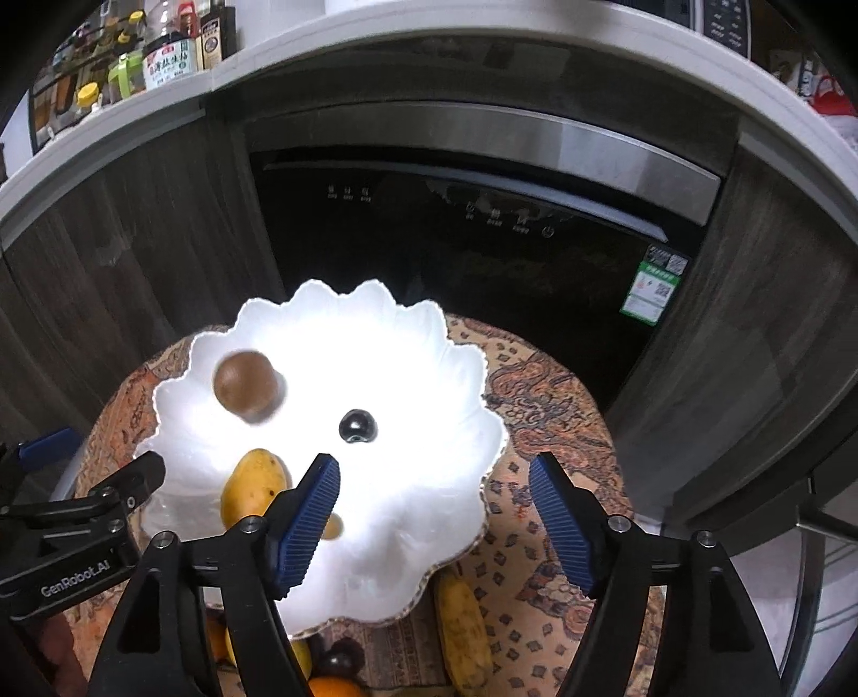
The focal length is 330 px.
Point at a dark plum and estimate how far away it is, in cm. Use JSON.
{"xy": [358, 428], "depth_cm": 24.8}
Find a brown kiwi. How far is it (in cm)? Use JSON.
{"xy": [245, 385], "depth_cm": 22.8}
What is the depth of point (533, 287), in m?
0.35
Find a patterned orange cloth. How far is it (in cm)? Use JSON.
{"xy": [542, 397], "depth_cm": 29.5}
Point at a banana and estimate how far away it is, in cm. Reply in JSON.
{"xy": [463, 628], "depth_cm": 15.6}
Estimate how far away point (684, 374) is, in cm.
31.6
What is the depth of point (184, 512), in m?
0.18
